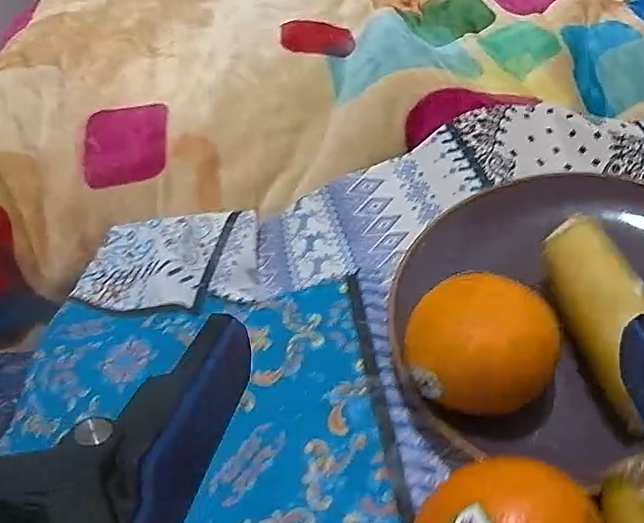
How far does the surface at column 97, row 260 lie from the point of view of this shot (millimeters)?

Looking through the camera, the surface at column 97, row 260 is about 422 millimeters away.

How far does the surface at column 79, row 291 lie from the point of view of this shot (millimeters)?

Looking through the camera, the surface at column 79, row 291 is about 387 millimeters away.

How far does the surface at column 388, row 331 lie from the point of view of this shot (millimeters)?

Looking through the camera, the surface at column 388, row 331 is about 268 millimeters away.

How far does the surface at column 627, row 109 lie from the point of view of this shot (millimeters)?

Looking through the camera, the surface at column 627, row 109 is about 457 millimeters away.

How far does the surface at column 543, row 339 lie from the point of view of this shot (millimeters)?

Looking through the camera, the surface at column 543, row 339 is about 198 millimeters away.

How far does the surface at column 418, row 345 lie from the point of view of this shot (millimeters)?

Looking through the camera, the surface at column 418, row 345 is about 206 millimeters away.

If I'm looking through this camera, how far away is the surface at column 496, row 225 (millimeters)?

The distance from the camera to the surface at column 496, row 225 is 288 millimeters.

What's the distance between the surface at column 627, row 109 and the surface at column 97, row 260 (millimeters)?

Straight-line distance, the surface at column 627, row 109 to the surface at column 97, row 260: 507 millimeters.

